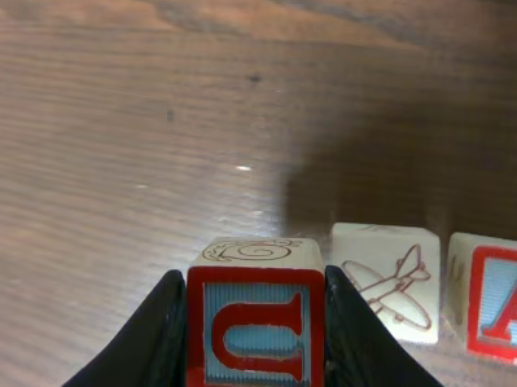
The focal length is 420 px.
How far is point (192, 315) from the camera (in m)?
0.08
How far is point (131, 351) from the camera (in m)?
0.06
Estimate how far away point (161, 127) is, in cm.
17.4
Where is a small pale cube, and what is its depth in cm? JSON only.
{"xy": [386, 255], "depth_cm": 12.0}
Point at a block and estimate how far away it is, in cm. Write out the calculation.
Position in the image: (257, 276)
Edges: (188, 312), (323, 312)
Span in the image = 323 - 188 = 135 px
Physical span: about 2.6 cm
Distance = focal length * physical span / span in the image = 420 * 2.6 / 135 = 8.1 cm
